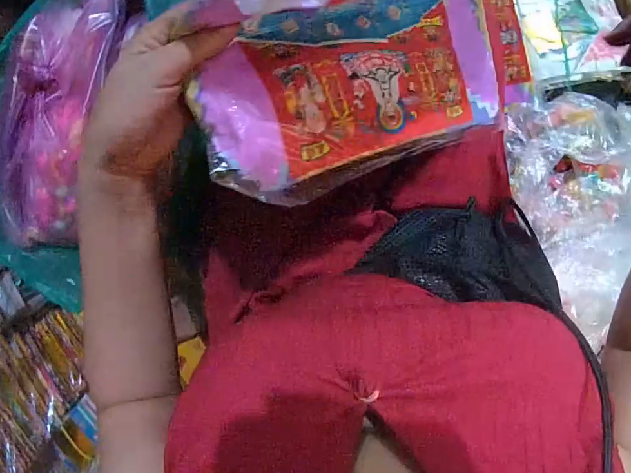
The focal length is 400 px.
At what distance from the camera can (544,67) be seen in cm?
58.7

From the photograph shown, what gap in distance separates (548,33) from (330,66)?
0.587 m

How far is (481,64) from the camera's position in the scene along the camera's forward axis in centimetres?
32.4

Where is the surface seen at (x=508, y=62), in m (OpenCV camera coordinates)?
(0.316, -0.326, 0.600)

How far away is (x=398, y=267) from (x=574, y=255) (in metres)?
0.306

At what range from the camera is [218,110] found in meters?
0.218

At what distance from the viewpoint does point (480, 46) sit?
0.322m

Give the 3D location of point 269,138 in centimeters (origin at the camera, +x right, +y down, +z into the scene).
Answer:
(-2.8, -5.7, 22.7)

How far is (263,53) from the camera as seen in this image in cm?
23.4

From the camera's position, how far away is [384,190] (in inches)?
14.41

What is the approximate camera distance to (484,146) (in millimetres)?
334

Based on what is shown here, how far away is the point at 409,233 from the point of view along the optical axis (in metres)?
0.342

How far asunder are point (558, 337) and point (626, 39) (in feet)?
0.659

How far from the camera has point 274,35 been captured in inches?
9.37

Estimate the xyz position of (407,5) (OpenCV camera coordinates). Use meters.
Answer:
(0.063, -0.196, 0.286)
